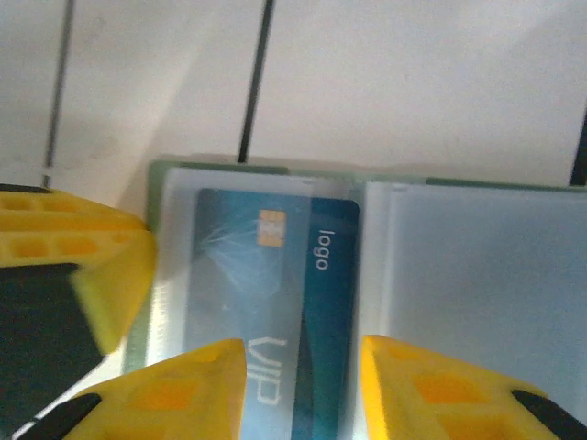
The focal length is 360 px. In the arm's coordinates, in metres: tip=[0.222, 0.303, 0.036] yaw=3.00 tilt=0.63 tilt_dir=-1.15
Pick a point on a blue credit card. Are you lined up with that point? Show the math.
Blue credit card: at (271, 265)
Going straight down, the gripper lands at: (318, 343)
Offset right in the picture: about -0.014 m
Offset up in the picture: about 0.023 m
Picture right, in the arm's axes = (cos(yaw), sin(yaw)) = (cos(3.00), sin(3.00)) = (-0.990, 0.141)
Picture up, in the arm's axes = (-sin(yaw), cos(yaw)) = (-0.141, -0.990)
Move = offset right * picture right + offset up * picture up = -0.014 * (-0.990, 0.141) + 0.023 * (-0.141, -0.990) = (0.011, -0.025) m
Goal = tip + move = (0.222, 0.303) + (0.011, -0.025) = (0.233, 0.278) m
Length of the move = sqrt(0.011^2 + (-0.025)^2) = 0.027 m
Lined up (within 0.02 m)? 0.027 >= 0.02, so no
